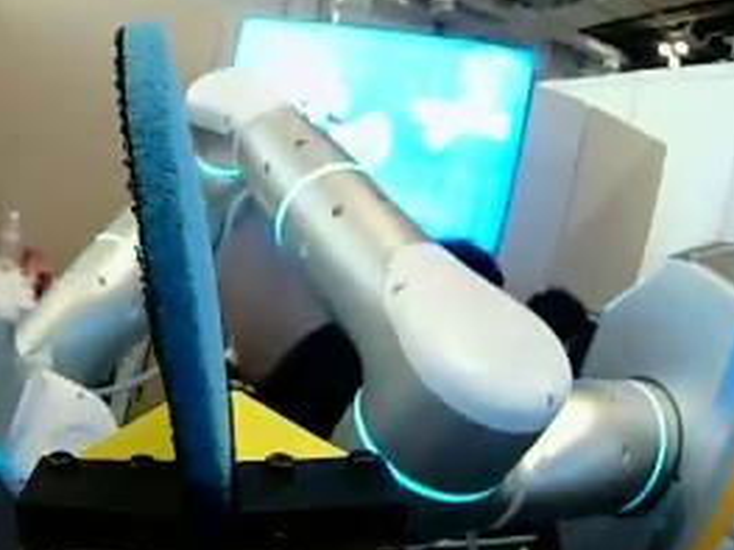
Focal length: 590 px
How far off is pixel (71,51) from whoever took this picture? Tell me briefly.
The camera is 2.06 metres from pixel (71,51).

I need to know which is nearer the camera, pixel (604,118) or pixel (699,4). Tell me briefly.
Pixel (604,118) is nearer the lens.

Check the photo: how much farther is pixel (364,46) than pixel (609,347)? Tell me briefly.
It's 1.21 metres deeper.

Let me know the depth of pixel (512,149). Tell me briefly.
The depth is 1.63 metres.

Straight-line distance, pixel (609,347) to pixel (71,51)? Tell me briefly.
They're about 2.29 metres apart.

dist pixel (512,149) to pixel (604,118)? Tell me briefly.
My estimate is 1.16 metres.

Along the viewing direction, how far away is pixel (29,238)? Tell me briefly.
The depth is 2.18 metres.

